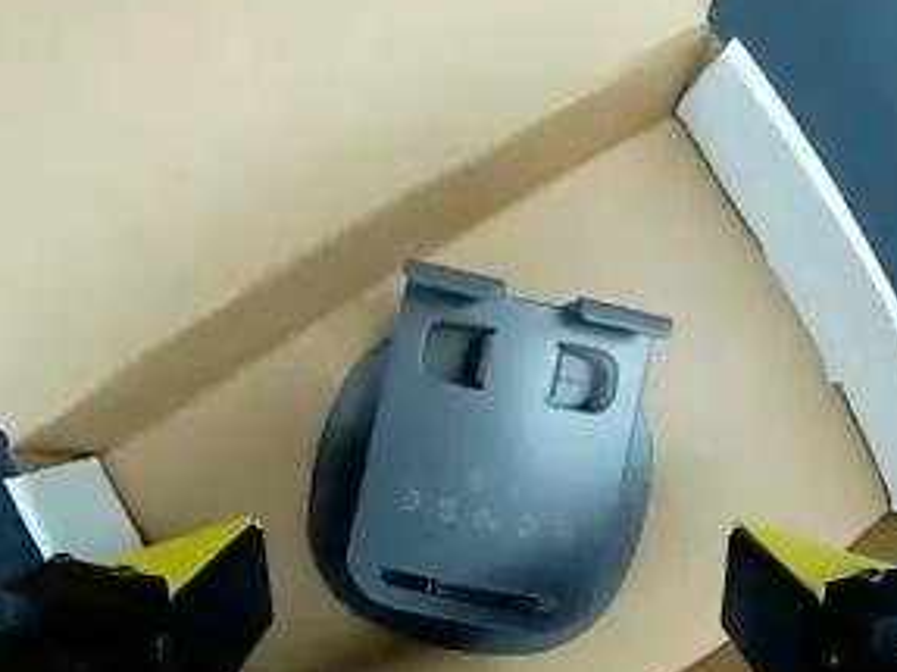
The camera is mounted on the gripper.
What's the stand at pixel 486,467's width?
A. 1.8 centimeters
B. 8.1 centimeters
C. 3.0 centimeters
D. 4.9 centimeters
B.

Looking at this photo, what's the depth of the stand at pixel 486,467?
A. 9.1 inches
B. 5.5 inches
B.

